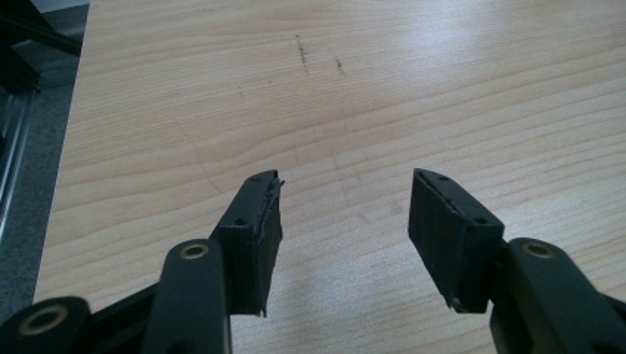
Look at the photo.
### Can you tell how far the spot at pixel (513, 224) is from the camera, in cm? Leave out the unit.
14.5

### What is the distance between the camera and the spot at pixel (439, 161), in cm? Leave out the unit.
16.4

### distance camera the spot at pixel (201, 164)
Give it in cm. Leave out the unit.
17.3

### which is nearer, the spot at pixel (174, 263) or the spot at pixel (541, 43)
spot at pixel (174, 263)

### the camera and the spot at pixel (109, 25) less than 10cm apart? (Y/N)
N

### Say the depth of the spot at pixel (138, 301). Give it in cm. Leave out the unit.
6.6

